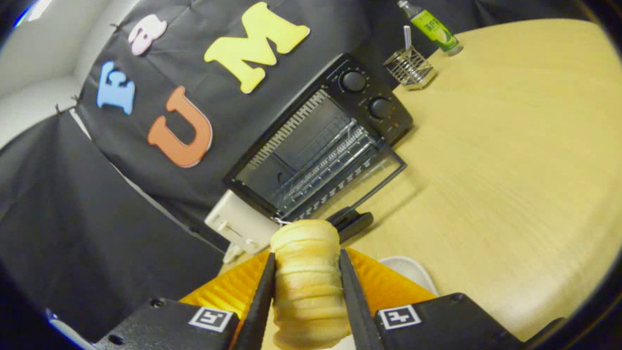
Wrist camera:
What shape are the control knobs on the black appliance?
The control knobs are round.
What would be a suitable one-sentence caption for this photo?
A robot gripper holds a pale ridged item in front of a toaster oven on a wooden table.
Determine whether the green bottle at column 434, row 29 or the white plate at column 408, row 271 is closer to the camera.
Of the green bottle at column 434, row 29 and the white plate at column 408, row 271, the one in front from the camera's view is the white plate.
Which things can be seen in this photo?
In view are a gripper holding a pale ridged item, a black toaster oven, a white appliance, a white dish, a wire holder, a green bottle, colourful letters, a dark curtain and a wooden table.
